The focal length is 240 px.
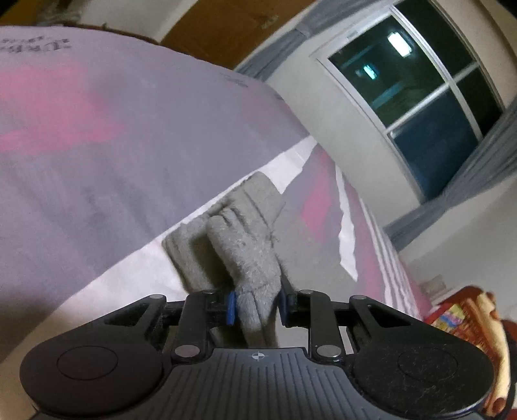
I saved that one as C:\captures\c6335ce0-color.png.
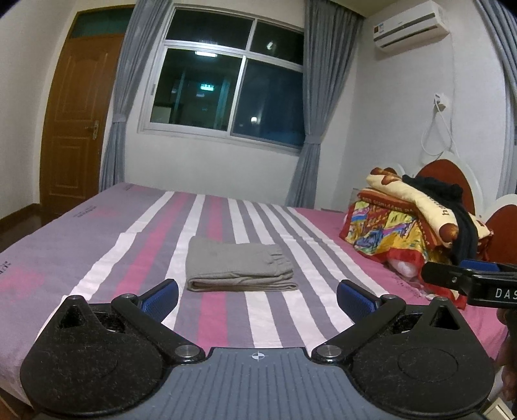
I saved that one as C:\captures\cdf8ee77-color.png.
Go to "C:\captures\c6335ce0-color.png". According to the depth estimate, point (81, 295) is eighty-nine millimetres from the camera.
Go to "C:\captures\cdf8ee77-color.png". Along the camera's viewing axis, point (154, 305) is one hundred three millimetres out.
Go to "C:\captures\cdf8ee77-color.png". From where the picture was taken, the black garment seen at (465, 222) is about six hundred fifty-nine millimetres away.
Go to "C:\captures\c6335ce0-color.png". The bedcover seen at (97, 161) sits one hundred thirty-seven millimetres from the camera.
